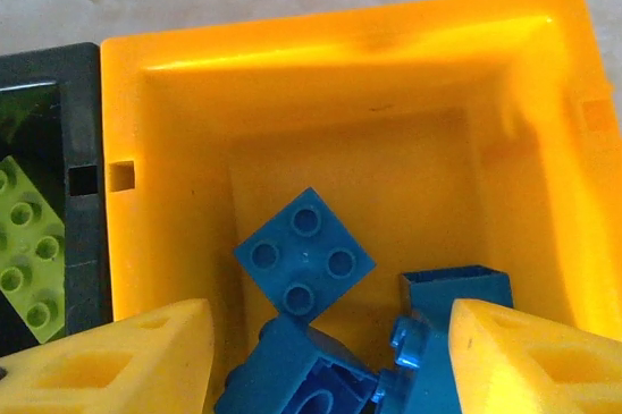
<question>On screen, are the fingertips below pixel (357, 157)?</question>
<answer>Yes.</answer>
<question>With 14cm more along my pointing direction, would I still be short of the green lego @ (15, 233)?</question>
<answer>No.</answer>
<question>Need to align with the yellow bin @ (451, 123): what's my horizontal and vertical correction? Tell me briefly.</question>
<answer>4.9cm to the right and 0.5cm up, roughly.</answer>
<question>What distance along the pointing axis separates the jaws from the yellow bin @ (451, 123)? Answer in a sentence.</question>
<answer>The yellow bin @ (451, 123) is 9.8cm ahead.</answer>
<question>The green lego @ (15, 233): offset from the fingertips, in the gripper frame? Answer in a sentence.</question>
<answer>The TCP reaches the green lego @ (15, 233) after a tool-frame translation of 11.3cm to the left, 2.3cm down and 6.3cm forward.</answer>
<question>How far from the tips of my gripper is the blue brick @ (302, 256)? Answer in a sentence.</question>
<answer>The fingertips are 4.3cm from the blue brick @ (302, 256).</answer>
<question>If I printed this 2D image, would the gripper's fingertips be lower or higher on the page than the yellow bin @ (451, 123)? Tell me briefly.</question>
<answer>The gripper's fingertips are lower in the 2D image.</answer>
